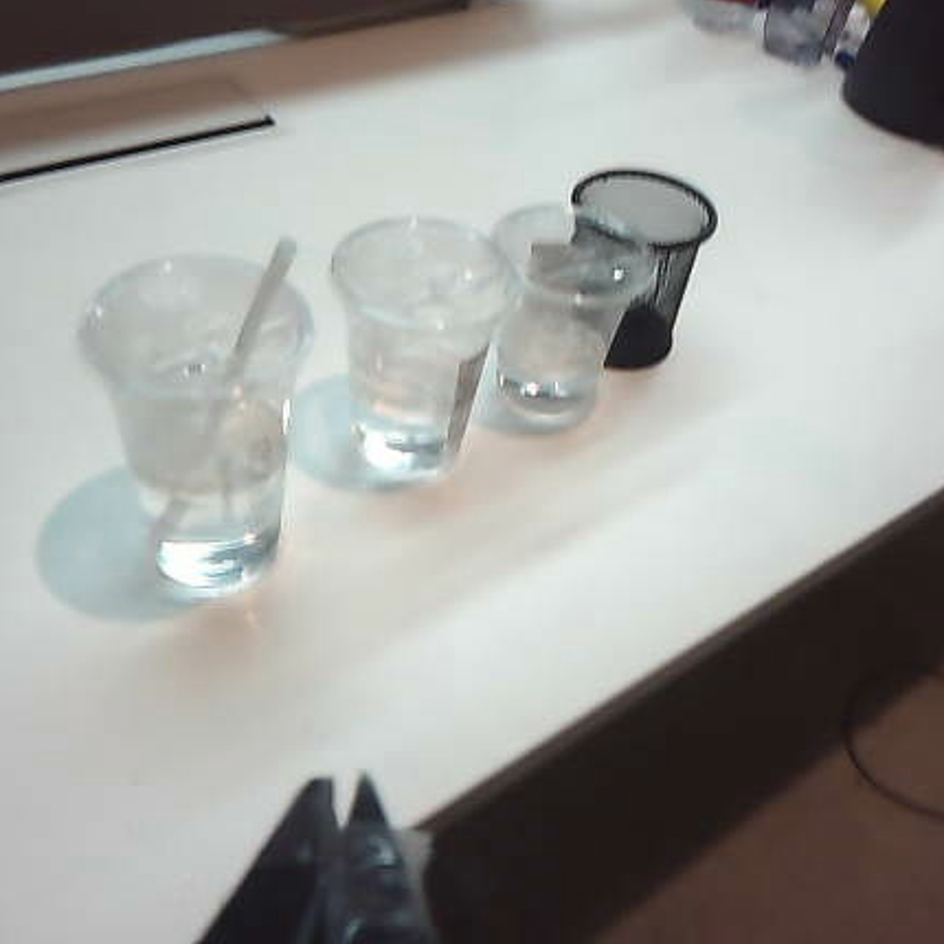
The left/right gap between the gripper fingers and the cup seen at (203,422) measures four inches left.
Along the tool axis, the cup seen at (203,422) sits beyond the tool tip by twelve inches.
